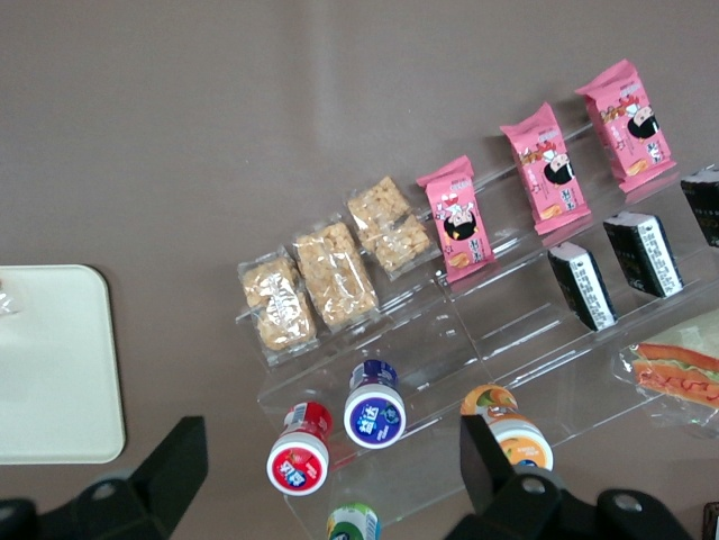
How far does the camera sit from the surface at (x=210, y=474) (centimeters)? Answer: 58.0
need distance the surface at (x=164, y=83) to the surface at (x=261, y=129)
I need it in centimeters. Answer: 12.4
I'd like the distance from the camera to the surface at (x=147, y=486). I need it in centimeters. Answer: 10.5
